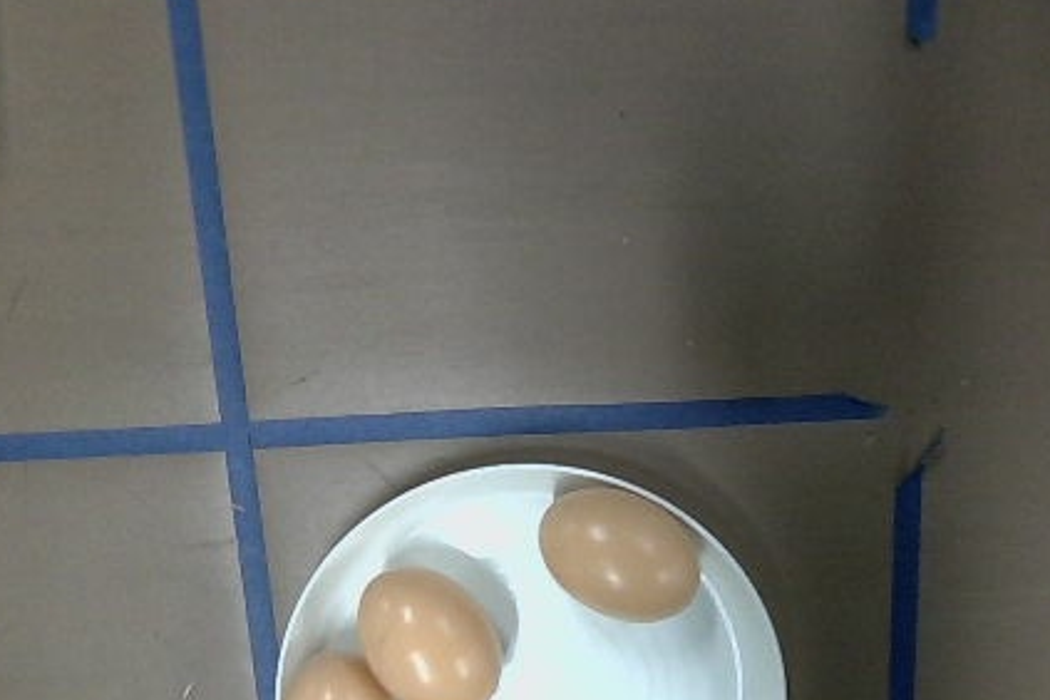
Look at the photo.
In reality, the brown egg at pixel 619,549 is 6 centimeters wide.
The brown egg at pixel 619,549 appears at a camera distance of 38 centimeters.
